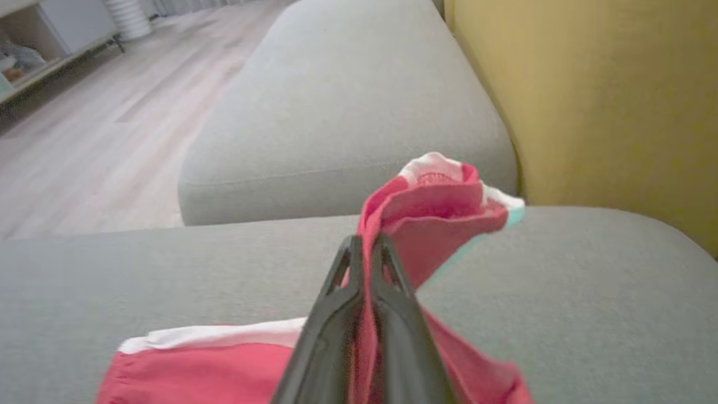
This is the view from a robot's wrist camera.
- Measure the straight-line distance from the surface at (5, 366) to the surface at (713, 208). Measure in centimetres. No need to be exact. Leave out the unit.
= 79
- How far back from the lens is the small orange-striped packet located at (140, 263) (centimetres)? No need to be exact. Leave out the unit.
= No small orange-striped packet in view.
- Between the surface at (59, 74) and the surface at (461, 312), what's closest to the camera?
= surface at (461, 312)
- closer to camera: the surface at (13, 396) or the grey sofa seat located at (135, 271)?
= surface at (13, 396)
